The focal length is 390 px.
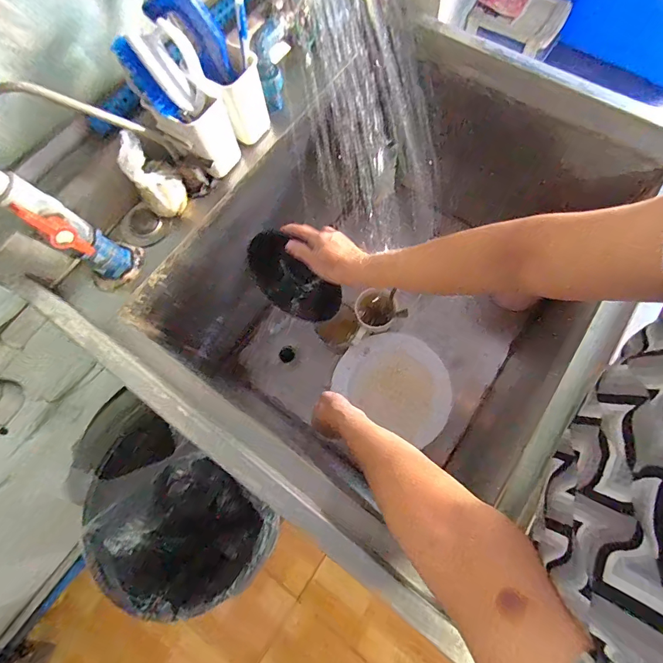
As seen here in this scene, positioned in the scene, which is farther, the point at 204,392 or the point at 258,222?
the point at 258,222

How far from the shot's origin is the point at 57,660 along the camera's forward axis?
133.8cm

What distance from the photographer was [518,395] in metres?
0.863

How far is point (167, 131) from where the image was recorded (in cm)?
50.8

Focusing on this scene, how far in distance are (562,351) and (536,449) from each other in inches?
13.78

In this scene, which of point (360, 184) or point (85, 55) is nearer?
point (85, 55)

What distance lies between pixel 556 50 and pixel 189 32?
0.806 m

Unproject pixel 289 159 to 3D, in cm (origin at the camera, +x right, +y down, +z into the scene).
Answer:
(-9.8, -40.8, 90.0)

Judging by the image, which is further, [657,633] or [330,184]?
[330,184]

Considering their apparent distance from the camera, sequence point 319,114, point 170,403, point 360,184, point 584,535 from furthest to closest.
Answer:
point 360,184 → point 319,114 → point 170,403 → point 584,535

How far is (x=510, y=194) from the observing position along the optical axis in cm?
79.0

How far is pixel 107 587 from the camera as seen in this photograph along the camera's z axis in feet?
2.654

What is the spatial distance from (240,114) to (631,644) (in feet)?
2.096

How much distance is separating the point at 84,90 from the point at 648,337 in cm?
70.6

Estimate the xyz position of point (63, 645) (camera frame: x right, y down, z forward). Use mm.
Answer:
(-818, 953, 1364)

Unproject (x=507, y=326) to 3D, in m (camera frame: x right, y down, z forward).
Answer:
(0.392, -0.014, 0.843)

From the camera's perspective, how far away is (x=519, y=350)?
0.843 m

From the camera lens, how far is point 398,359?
2.922 feet

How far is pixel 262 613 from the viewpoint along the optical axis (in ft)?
4.297

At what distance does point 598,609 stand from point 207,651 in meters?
1.460

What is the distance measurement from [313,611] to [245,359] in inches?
34.96

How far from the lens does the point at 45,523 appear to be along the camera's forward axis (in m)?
1.407

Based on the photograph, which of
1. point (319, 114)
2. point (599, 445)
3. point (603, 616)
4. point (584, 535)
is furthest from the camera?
point (319, 114)
